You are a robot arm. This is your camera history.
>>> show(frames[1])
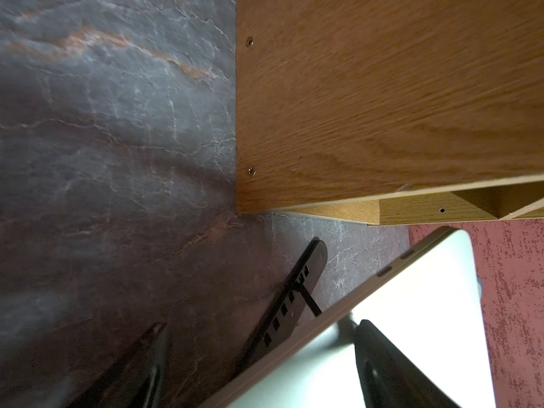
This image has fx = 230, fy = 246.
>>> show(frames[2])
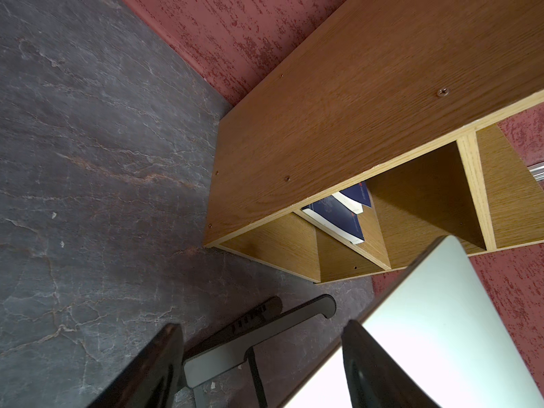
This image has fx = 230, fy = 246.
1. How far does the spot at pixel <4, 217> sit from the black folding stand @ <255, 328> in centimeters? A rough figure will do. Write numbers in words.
twenty-seven centimetres
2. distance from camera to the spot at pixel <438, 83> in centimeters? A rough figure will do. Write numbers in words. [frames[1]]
ten centimetres
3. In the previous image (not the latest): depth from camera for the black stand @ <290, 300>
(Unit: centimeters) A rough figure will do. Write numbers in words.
twenty-one centimetres
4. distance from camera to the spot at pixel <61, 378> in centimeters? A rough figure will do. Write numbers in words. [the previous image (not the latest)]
nine centimetres
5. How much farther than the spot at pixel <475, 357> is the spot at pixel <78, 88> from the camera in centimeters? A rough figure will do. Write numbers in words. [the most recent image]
ten centimetres
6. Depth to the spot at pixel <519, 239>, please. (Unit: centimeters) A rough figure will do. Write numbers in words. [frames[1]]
sixty-two centimetres
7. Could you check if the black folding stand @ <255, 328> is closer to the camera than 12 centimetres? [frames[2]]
no
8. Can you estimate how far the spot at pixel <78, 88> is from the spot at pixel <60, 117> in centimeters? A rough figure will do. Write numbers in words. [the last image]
five centimetres
